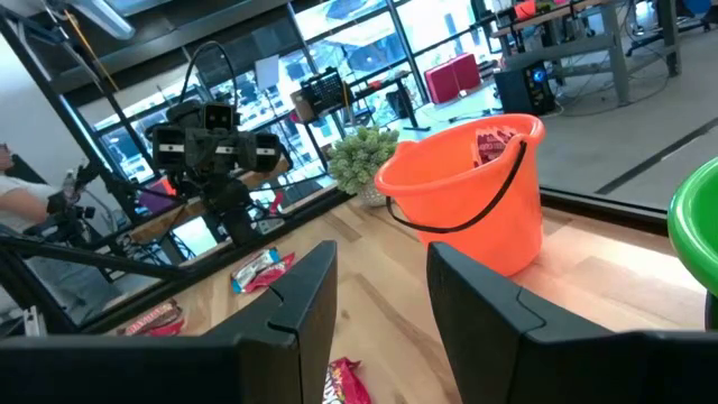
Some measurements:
Horizontally, the red packet at 338,387 is offset from the gripper to the left.
Ignoring sideways offset, the red packet at 338,387 is ahead of the fingertips along the gripper's axis by 13 centimeters.
